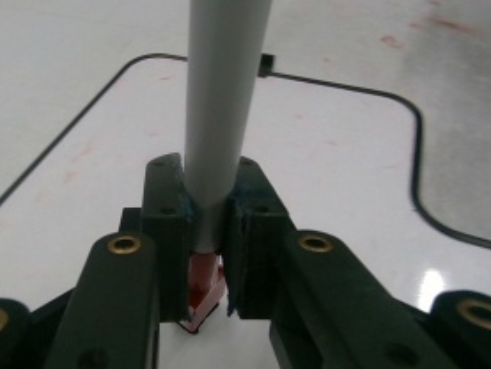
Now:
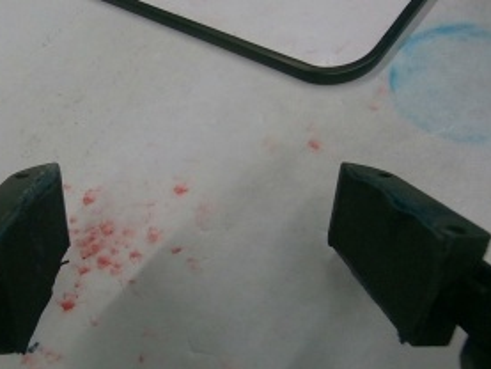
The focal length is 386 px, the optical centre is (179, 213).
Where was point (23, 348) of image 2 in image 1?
on the gripper
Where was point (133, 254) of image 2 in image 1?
out of view
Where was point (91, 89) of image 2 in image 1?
out of view
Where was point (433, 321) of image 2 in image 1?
on the gripper
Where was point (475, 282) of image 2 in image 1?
on the gripper
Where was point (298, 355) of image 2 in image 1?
out of view
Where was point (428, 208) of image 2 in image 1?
on the gripper
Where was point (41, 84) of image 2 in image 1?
out of view
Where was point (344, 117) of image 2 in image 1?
out of view
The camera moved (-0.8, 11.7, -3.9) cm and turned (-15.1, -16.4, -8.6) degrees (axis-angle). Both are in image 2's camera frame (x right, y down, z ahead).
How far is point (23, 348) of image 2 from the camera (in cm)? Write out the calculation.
In image 1: it moves with the camera, so can't triangulate
Estimated depth ~ 7.9 cm
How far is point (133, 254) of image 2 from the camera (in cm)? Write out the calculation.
In image 1: out of view, so can't triangulate
Estimated depth ~ 12.2 cm
